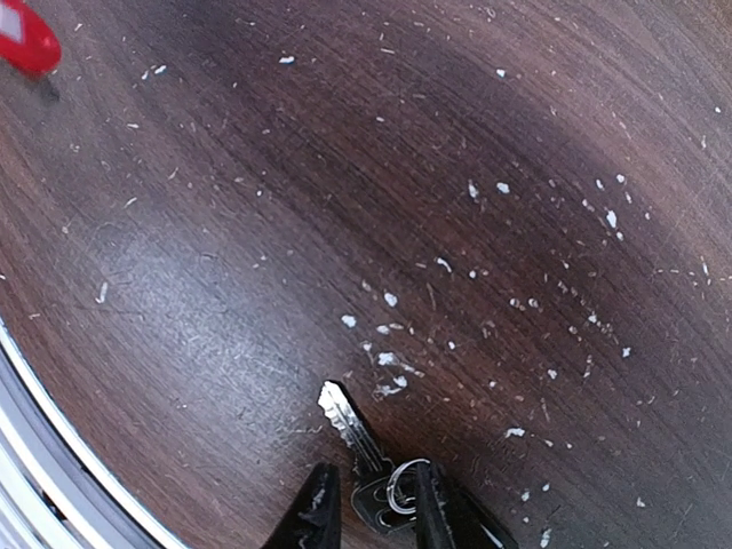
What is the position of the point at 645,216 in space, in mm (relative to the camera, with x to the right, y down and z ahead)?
(95, -19, 111)

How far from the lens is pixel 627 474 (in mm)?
105

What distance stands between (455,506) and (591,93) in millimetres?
136

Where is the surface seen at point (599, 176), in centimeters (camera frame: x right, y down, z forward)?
(7.6, -3.1, 11.2)

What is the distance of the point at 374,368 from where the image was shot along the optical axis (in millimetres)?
109

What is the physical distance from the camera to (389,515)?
104 millimetres

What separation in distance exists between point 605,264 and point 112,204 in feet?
0.549

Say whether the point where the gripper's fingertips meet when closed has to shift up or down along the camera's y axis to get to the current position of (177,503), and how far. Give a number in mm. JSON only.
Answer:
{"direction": "down", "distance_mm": 26}

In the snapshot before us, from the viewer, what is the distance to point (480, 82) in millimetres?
115

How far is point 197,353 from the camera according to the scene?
0.361 ft

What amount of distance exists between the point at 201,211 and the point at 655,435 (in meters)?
0.174

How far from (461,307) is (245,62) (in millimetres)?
108

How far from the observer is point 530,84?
0.114 m

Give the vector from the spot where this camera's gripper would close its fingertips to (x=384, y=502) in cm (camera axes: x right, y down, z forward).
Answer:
(0.3, 1.6, 1.2)

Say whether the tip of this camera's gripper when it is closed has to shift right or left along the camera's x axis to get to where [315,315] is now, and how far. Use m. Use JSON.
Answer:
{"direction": "left", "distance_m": 0.018}

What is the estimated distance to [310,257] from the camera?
0.365 ft

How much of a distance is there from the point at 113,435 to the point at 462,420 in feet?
0.391

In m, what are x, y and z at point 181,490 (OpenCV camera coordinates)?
(-0.065, 0.075, 0.107)

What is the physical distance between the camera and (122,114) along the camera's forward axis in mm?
116

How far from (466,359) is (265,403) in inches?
2.38

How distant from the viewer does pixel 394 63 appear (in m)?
0.115

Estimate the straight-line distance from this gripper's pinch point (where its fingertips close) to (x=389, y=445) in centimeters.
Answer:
1.6
